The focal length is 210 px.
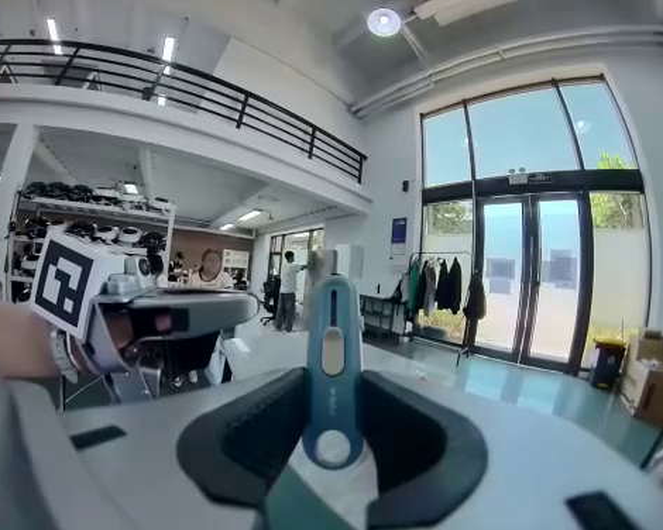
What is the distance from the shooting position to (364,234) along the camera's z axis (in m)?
4.202

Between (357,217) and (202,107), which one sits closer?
(202,107)

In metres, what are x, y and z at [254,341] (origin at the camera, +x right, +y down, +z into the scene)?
(-0.371, 0.368, 0.958)

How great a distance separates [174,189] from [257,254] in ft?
10.949

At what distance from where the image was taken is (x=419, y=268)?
3221mm

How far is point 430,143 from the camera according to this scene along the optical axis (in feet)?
11.569

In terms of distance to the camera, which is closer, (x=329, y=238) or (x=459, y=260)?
(x=459, y=260)

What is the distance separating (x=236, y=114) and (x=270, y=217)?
2477 mm

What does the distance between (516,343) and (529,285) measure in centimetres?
84.3

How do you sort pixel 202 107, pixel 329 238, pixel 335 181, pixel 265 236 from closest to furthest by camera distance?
pixel 202 107 → pixel 335 181 → pixel 329 238 → pixel 265 236

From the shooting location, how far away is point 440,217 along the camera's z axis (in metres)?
3.357

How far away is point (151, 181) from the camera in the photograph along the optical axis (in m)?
3.191

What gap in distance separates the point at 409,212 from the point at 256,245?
5082 mm

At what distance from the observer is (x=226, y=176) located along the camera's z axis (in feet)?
10.980

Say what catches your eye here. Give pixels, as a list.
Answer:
- knife [332, 361]

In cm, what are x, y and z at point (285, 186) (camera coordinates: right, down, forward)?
(-70.9, -120.7, 314.7)

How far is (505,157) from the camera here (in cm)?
253.3

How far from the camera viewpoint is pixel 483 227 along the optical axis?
9.280ft
